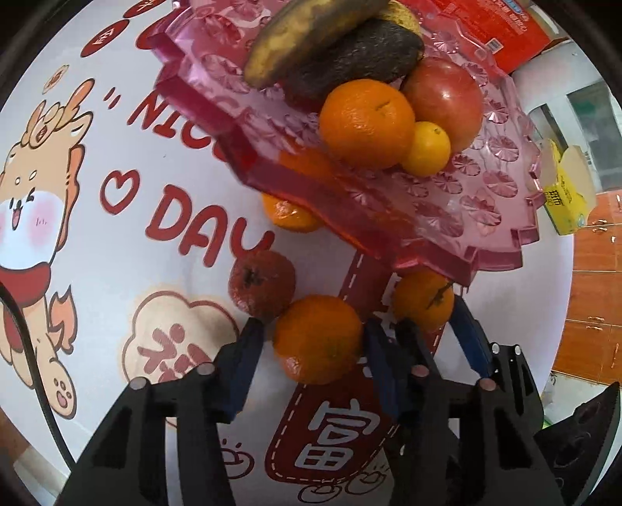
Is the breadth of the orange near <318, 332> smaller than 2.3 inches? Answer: yes
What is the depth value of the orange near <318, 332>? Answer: about 3.9 inches
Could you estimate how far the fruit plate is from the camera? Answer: about 4.2 inches
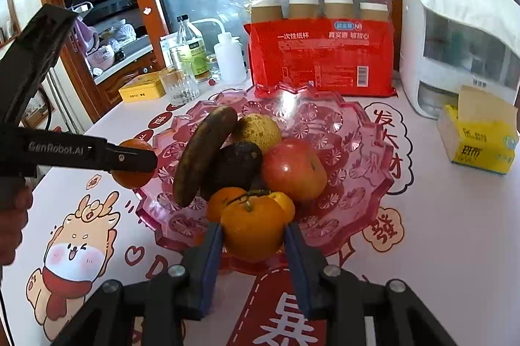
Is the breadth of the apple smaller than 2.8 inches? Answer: yes
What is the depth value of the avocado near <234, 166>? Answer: about 8.6 inches
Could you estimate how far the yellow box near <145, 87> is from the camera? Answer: about 21.6 inches
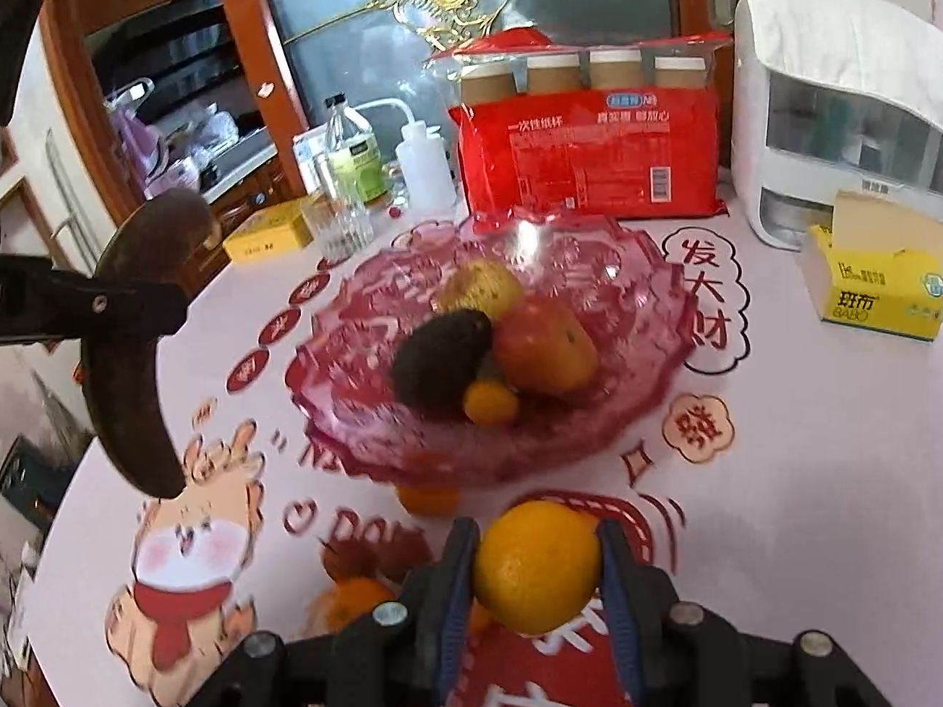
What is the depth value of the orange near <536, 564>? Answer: about 3.9 inches
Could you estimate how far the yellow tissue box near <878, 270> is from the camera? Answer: about 11.0 inches
